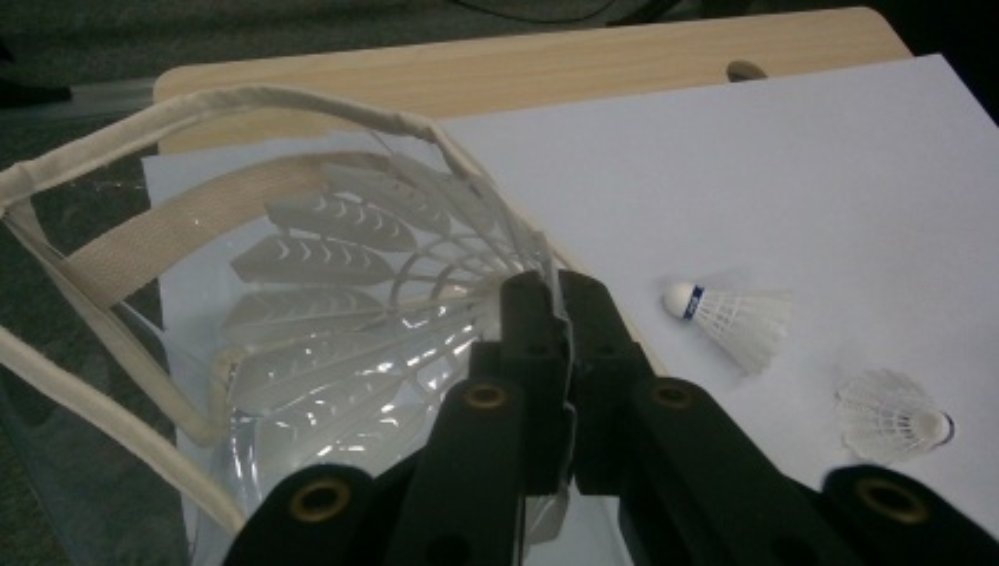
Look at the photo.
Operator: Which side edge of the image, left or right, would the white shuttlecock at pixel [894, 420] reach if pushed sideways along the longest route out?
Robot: left
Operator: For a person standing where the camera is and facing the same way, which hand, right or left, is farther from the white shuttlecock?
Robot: left
